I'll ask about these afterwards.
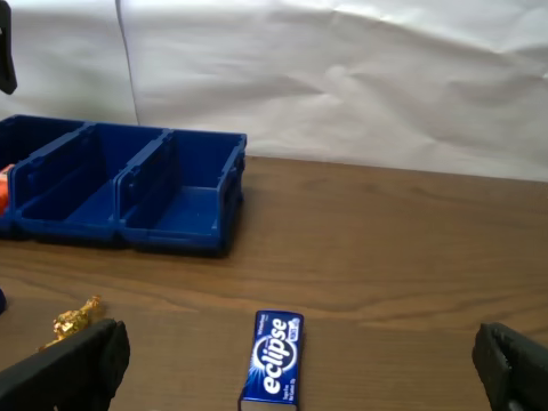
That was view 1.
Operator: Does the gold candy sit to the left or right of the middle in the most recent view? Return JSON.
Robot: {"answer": "left"}
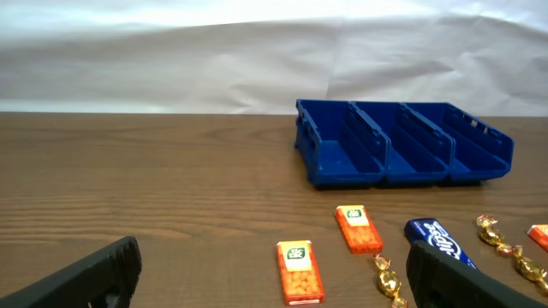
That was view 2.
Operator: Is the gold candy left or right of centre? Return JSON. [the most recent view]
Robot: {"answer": "right"}
